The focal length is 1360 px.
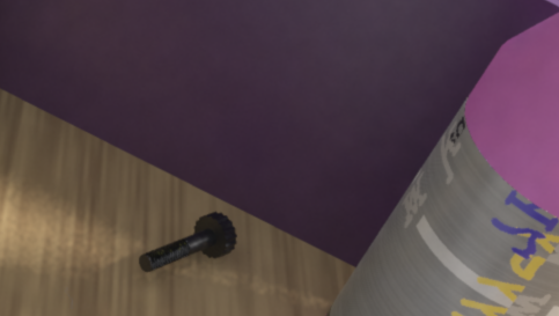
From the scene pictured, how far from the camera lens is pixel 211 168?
0.458m

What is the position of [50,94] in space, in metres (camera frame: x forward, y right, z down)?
(0.455, -0.077, -0.021)

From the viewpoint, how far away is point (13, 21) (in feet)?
1.451

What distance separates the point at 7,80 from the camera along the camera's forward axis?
1.496 ft

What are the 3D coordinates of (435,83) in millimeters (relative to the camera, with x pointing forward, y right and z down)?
(422, 48, -23)

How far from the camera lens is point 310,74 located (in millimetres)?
430

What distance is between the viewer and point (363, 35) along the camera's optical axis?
418 mm

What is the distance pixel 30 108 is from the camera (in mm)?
458

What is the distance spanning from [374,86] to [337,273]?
0.071m

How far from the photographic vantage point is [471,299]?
1.197ft

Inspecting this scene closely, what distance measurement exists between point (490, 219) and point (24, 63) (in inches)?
6.95

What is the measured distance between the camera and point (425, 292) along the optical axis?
372mm

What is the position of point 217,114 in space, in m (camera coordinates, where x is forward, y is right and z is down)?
(0.445, -0.021, -0.014)

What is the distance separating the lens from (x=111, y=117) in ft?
1.493
